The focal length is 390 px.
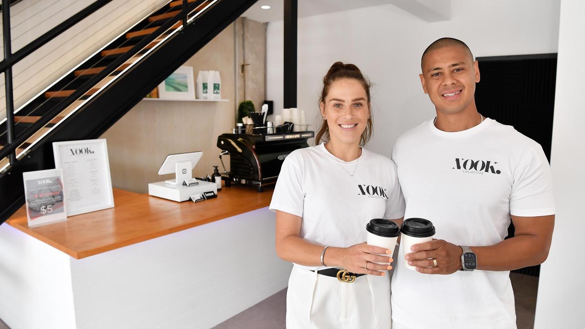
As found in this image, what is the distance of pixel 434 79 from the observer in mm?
1564

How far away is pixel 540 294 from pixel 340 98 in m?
1.86

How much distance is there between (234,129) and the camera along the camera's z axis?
3475 millimetres

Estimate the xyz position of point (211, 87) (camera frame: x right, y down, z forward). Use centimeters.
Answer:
(-107, -102, 516)

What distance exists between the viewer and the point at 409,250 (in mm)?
1252

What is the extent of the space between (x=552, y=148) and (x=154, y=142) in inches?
162

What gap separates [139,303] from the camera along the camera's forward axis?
8.05 ft

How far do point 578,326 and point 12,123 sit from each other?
3.48 m

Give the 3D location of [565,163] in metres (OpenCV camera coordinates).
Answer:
(1.55, -0.01, 2.24)

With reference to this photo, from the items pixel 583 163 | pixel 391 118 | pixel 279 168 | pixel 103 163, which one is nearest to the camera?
pixel 583 163

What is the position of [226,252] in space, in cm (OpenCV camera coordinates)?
(-50, 67, 297)

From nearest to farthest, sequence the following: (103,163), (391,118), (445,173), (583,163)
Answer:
(445,173) < (583,163) < (103,163) < (391,118)

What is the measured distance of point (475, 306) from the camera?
145 cm

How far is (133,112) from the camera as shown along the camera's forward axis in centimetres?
455

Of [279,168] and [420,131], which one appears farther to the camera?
[279,168]

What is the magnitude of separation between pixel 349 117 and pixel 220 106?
4300mm

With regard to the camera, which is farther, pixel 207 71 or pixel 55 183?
pixel 207 71

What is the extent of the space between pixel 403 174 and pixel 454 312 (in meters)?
0.56

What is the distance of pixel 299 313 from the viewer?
159 cm

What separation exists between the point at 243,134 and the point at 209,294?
131cm

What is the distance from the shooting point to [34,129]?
2301 mm

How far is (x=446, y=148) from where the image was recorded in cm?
154

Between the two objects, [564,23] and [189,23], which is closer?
[564,23]
